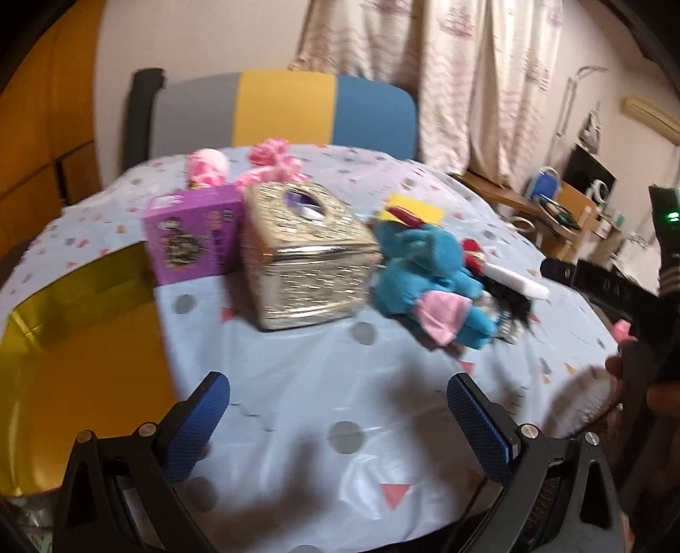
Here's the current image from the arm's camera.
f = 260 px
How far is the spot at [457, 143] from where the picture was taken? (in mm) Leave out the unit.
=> 984
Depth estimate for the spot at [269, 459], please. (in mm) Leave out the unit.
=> 184
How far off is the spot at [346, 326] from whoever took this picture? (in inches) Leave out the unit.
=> 12.2
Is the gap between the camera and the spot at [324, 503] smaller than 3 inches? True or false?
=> false
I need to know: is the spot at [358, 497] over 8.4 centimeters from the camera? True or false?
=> true
